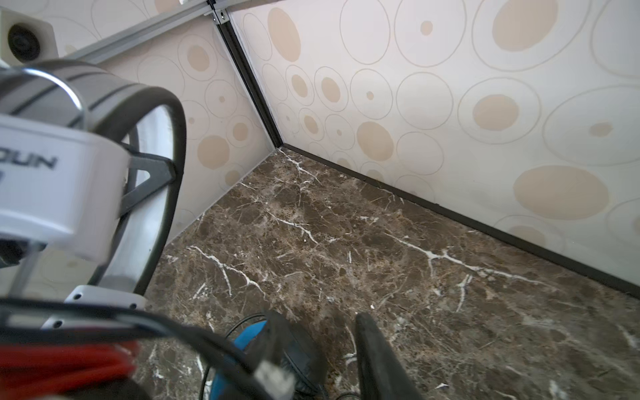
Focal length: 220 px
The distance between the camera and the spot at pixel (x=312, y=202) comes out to 61.4 cm.
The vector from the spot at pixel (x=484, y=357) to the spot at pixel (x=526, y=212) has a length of 24.7 cm.
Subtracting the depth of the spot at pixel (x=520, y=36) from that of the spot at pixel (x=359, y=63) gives 17.1 cm.
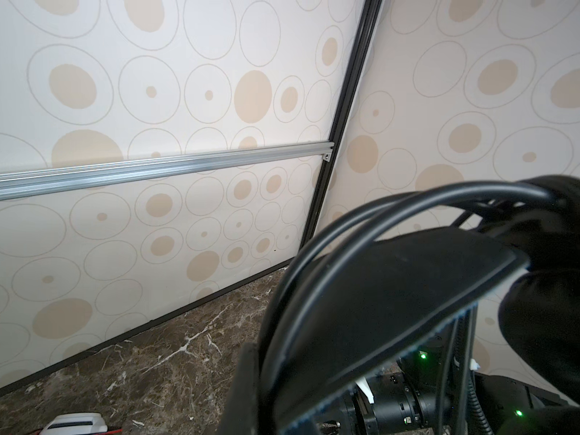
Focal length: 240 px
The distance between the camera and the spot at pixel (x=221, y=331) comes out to 66.0 cm.
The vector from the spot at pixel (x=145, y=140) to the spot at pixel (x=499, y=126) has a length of 70.6 cm.
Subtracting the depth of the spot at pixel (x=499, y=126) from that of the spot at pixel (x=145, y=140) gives -10.0 cm.
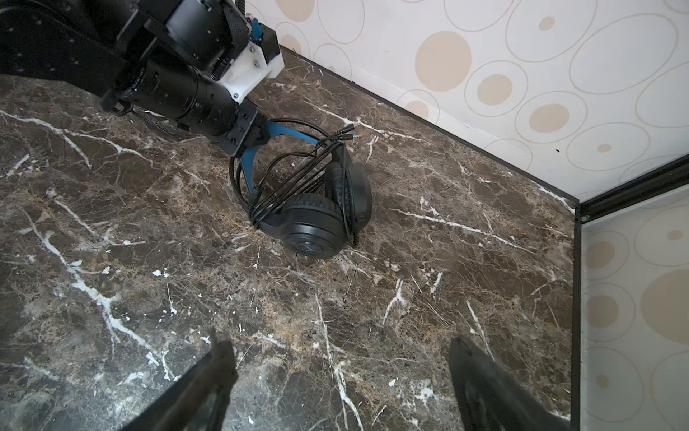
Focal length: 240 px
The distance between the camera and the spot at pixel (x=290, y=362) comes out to 31.5 cm.
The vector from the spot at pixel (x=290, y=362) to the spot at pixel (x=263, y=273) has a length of 11.8 cm.
